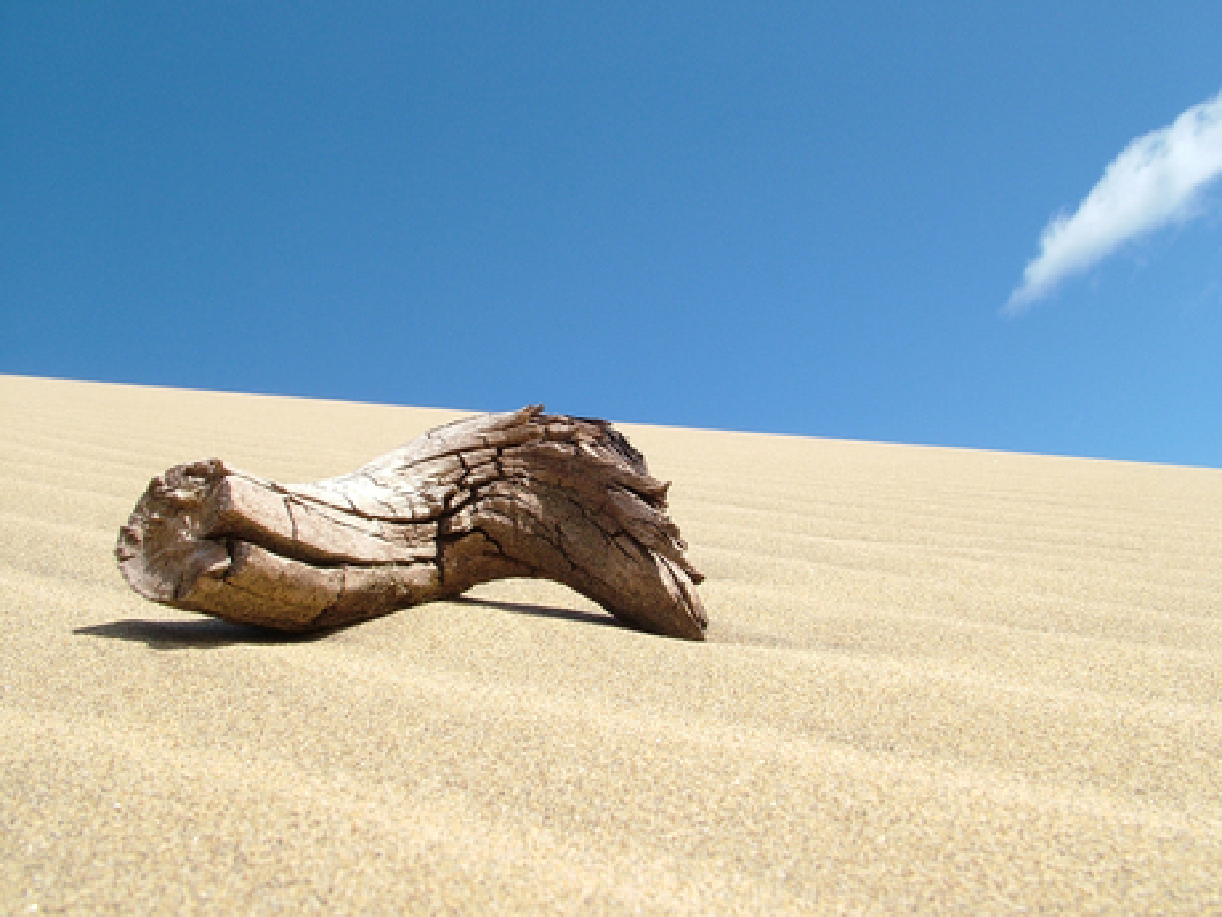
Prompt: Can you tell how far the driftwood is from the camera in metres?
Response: 0.634

